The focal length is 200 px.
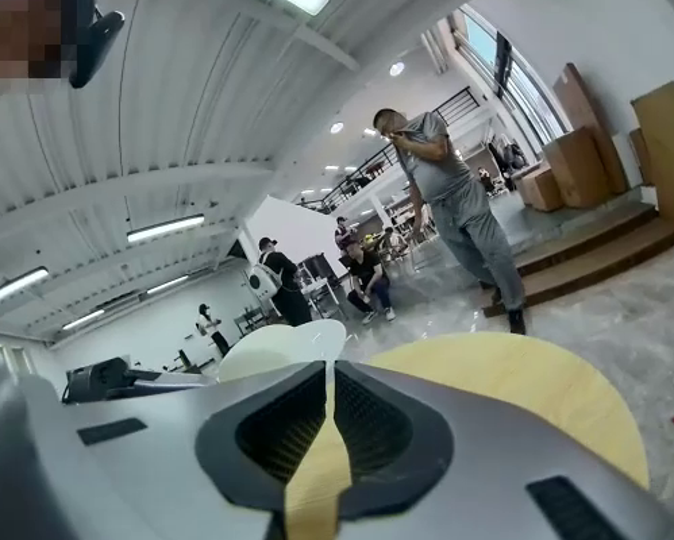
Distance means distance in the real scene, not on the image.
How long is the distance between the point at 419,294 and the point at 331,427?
223.1cm

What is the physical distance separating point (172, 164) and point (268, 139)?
1.26 m

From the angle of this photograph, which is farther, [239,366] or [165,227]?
[165,227]

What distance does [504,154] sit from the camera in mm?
3804

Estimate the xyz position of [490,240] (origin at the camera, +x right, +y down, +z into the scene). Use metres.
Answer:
(0.940, -0.171, 1.079)

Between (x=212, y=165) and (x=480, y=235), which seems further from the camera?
(x=212, y=165)

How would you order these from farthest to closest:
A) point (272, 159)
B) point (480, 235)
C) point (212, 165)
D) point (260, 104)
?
point (272, 159), point (212, 165), point (260, 104), point (480, 235)

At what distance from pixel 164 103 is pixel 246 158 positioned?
1.47m

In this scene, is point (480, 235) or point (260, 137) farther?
point (260, 137)

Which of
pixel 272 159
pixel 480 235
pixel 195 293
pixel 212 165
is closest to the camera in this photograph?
pixel 480 235

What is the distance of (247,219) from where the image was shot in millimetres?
3873

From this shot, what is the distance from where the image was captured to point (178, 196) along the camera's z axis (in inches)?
91.28

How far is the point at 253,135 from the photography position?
7.013 feet

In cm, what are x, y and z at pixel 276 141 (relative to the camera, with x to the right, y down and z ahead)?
(-84.1, -181.0, 249.7)

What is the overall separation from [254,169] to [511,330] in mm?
3377

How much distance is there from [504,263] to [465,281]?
923 millimetres

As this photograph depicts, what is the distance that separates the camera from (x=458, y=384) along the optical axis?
0.939 feet

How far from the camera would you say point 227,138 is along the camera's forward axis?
6.345ft

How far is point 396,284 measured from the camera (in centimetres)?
257.2

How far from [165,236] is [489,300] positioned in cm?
473.2

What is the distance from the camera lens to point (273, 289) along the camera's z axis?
7.092 ft

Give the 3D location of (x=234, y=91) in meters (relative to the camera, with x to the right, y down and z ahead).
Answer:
(-0.936, -1.657, 1.380)

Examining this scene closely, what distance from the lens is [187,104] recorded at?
1216 mm
